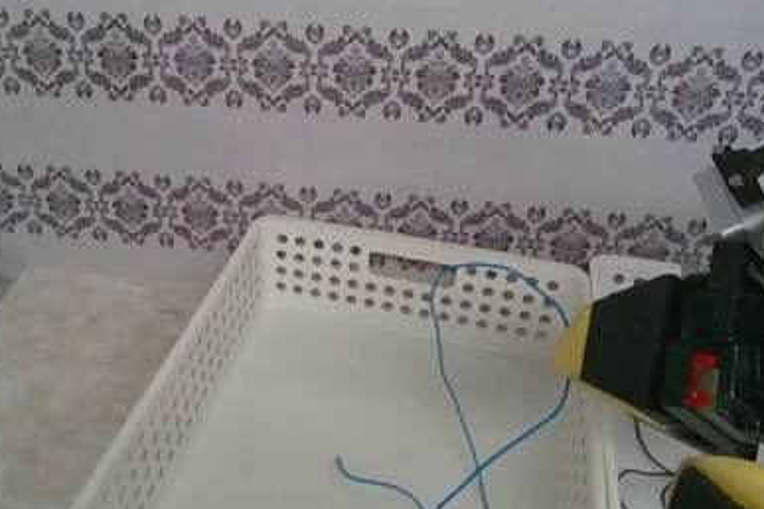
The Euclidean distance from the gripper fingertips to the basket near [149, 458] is 38.7 cm.
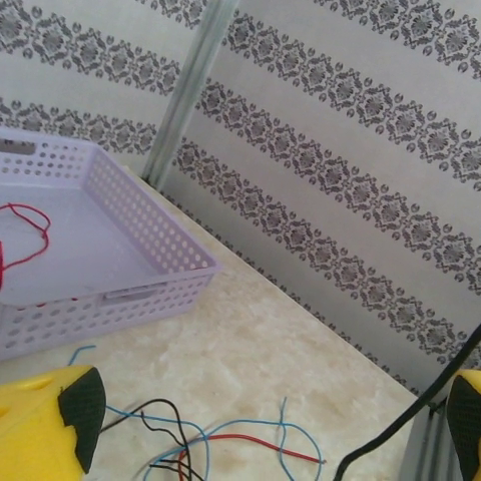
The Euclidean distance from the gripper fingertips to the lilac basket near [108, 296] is 31.4 cm.
